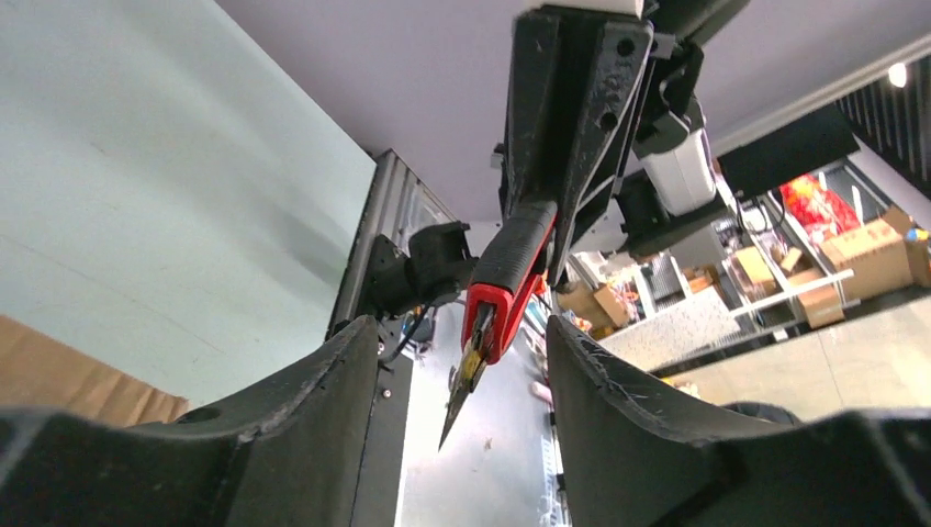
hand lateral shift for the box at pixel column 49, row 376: left: 190 mm
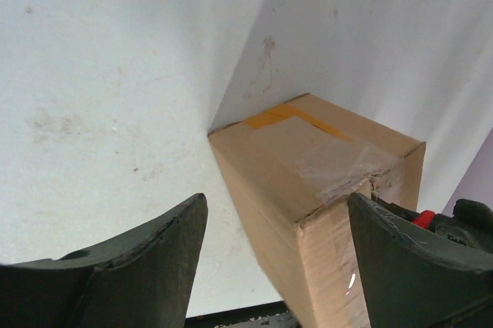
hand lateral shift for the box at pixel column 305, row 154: right: 17 mm
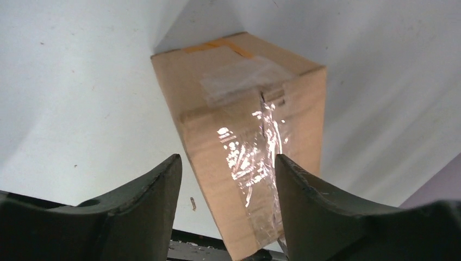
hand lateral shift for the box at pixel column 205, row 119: left: 12 mm
